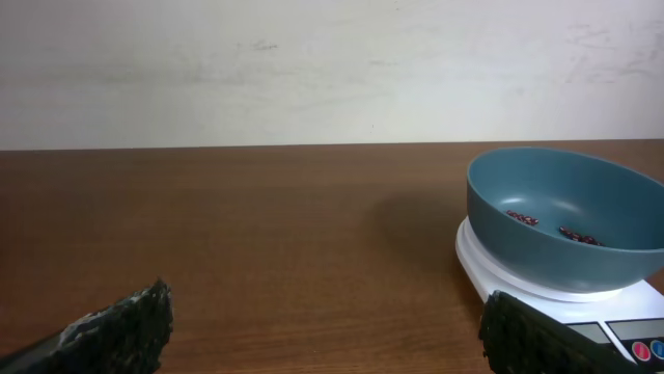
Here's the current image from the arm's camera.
Prompt: Which way is the bowl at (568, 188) from the gripper, left or right?
Response: Right

Prompt: From what the wrist cam shows, up or down to be dead-on the scale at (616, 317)?
Response: Down

Prompt: How far to the left or right of where the gripper is pointing is the scale, in cm?
Response: Right by 23.3 centimeters

